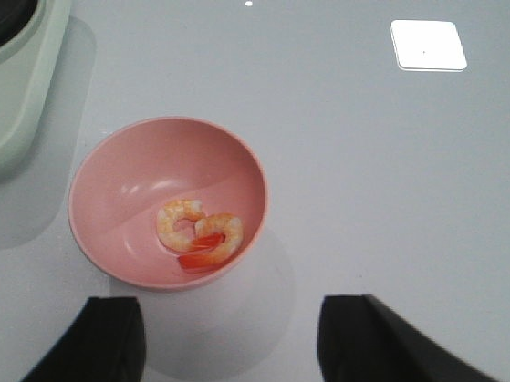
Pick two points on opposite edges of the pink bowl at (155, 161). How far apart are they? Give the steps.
Physical size: about 13.3 cm
Edge pixels: (68, 203), (266, 203)
Apparent size = 266 - 68 = 198 px
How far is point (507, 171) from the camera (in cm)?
38.9
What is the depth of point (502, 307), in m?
0.331
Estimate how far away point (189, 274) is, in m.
0.328
